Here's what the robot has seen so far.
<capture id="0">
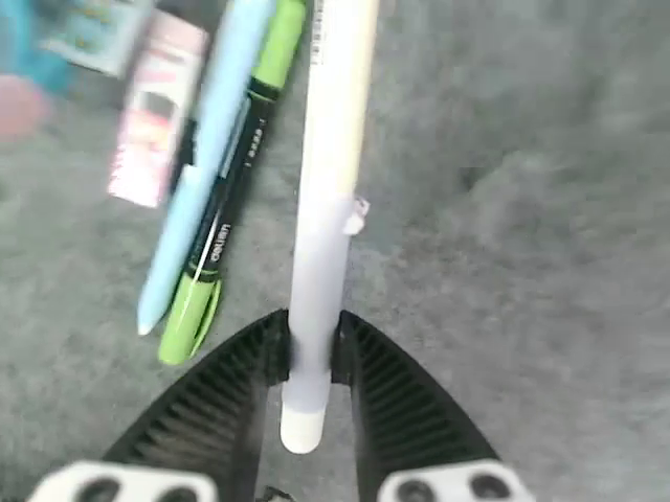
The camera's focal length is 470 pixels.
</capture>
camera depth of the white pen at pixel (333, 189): 0.11 meters
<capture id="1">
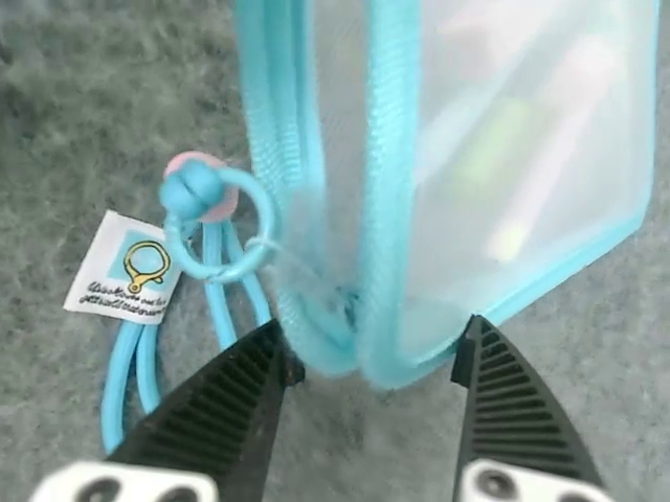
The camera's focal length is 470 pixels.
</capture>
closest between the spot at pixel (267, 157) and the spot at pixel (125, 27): the spot at pixel (267, 157)
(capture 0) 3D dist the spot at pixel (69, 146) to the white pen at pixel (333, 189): 0.11 meters
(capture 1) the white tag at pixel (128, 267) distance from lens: 0.14 meters
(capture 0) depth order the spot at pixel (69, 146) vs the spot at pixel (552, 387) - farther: the spot at pixel (552, 387)
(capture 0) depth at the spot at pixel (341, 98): 0.10 meters
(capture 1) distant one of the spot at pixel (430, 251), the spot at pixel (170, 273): the spot at pixel (430, 251)
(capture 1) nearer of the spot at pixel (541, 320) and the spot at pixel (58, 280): the spot at pixel (58, 280)
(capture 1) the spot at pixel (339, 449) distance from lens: 0.17 meters
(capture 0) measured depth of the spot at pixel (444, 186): 0.17 meters
